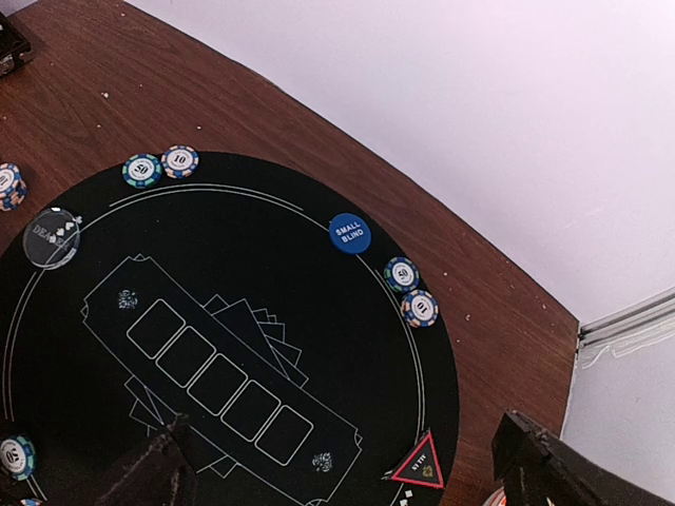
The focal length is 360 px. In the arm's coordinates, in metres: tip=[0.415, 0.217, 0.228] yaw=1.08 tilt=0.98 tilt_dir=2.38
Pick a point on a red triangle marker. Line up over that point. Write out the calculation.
Red triangle marker: pixel (418, 468)
Going straight down, the gripper lands at: (253, 435)
Gap right in the image ≈ 0.153 m
Gap up in the image ≈ -0.034 m
Image right, in the arm's axes = (cos(yaw), sin(yaw)) = (cos(1.08), sin(1.08)) = (0.471, 0.882)
Image up, in the arm's axes = (-sin(yaw), cos(yaw)) = (-0.882, 0.471)
Move = gap right · image right + gap up · image up = 0.153 · (0.471, 0.882) + (-0.034) · (-0.882, 0.471) = (0.102, 0.119) m
Target = tip + move = (0.415, 0.217) + (0.102, 0.119) = (0.517, 0.336) m
Length of the move = √(0.102² + 0.119²) = 0.157 m
Lined up to begin with (within 0.02 m)? 0.157 ≥ 0.02, so no
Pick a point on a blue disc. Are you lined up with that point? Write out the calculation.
Blue disc: pixel (348, 229)
Going straight down, the gripper lands at: (253, 435)
Gap right in the image ≈ 0.084 m
Gap up in the image ≈ 0.214 m
Image right, in the arm's axes = (cos(yaw), sin(yaw)) = (cos(1.08), sin(1.08)) = (0.471, 0.882)
Image up, in the arm's axes = (-sin(yaw), cos(yaw)) = (-0.882, 0.471)
Move = gap right · image right + gap up · image up = 0.084 · (0.471, 0.882) + 0.214 · (-0.882, 0.471) = (-0.149, 0.175) m
Target = tip + move = (0.415, 0.217) + (-0.149, 0.175) = (0.266, 0.392) m
Length of the move = √((-0.149)² + 0.175²) = 0.230 m
Lined up (within 0.02 m)? 0.230 ≥ 0.02, so no
